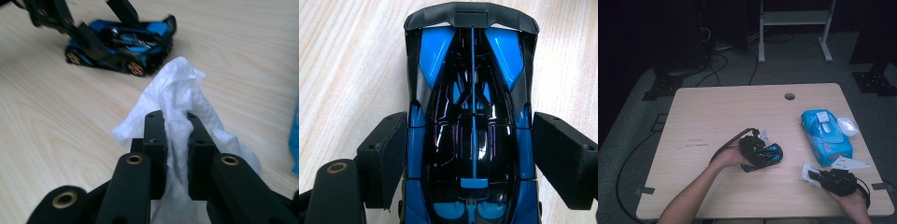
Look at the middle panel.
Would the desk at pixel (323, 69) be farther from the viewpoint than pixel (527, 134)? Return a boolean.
true
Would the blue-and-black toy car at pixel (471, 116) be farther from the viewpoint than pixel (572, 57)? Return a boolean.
false
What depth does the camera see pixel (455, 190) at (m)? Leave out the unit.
0.083
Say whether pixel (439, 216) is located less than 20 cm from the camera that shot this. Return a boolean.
true
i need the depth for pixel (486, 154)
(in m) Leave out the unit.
0.081
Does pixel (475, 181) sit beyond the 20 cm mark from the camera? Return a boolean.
false
